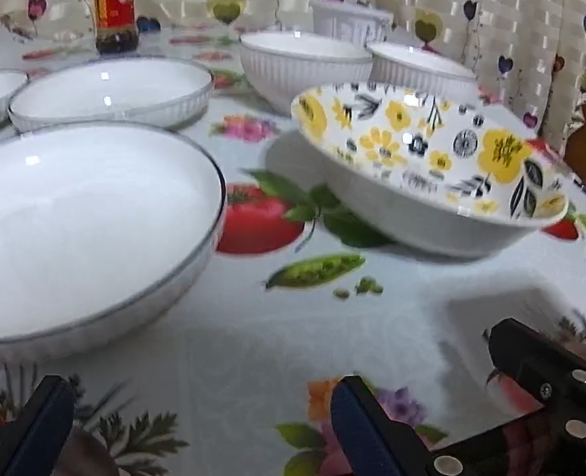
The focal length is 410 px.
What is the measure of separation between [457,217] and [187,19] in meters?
0.69

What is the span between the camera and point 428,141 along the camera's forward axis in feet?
0.99

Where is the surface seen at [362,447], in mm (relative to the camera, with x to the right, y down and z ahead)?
(19, 49, 90)

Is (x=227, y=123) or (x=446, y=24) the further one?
(x=446, y=24)

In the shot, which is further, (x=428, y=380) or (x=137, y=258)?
(x=137, y=258)

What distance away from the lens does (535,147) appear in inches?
16.51

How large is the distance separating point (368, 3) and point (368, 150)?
617mm

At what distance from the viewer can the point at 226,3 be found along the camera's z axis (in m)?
0.67

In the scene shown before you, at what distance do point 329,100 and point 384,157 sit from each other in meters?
0.06

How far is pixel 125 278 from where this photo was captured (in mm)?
170

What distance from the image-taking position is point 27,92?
297mm

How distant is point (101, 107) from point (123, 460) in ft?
1.06

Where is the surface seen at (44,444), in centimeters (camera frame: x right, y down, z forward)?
(-5.5, 4.8, 7.4)

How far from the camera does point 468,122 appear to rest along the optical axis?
291 millimetres

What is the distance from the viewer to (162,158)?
0.22 m

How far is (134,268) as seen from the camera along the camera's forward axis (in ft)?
0.58

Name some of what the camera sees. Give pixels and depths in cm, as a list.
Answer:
- white plate (50,233): 18.7 cm

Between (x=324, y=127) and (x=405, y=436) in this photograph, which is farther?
(x=324, y=127)
